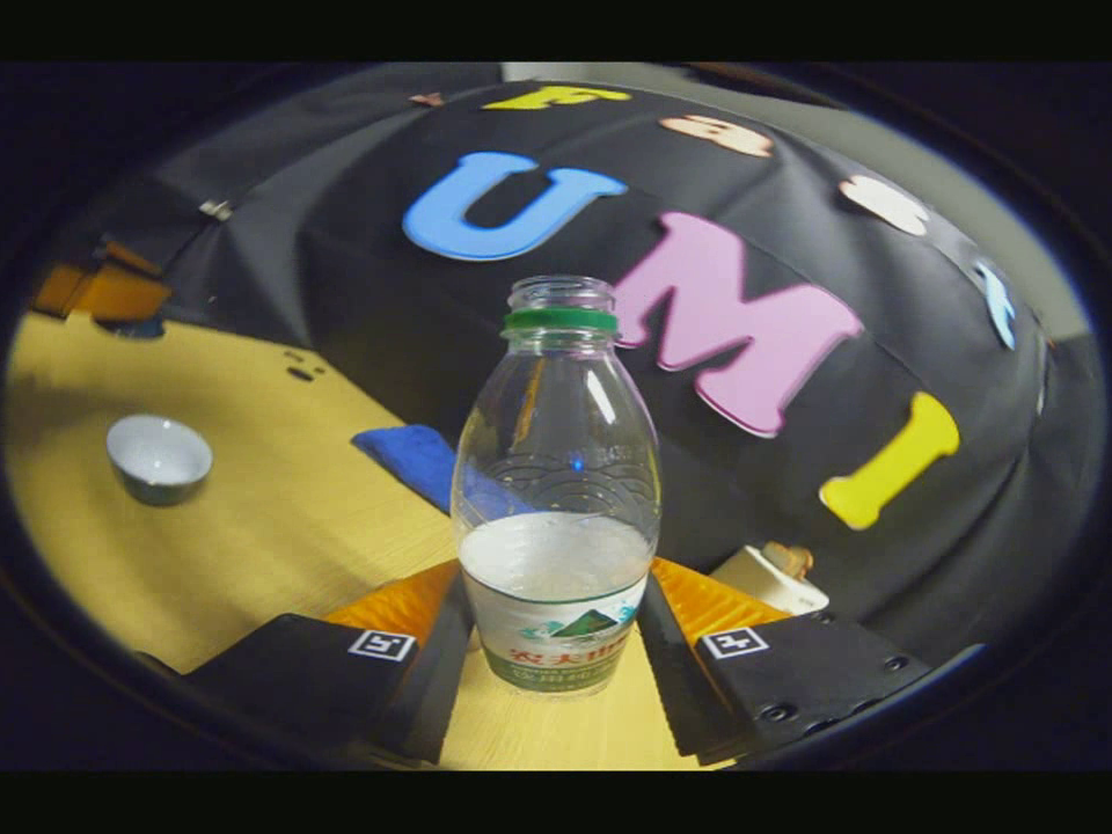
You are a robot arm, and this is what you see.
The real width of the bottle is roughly 0.060 m.
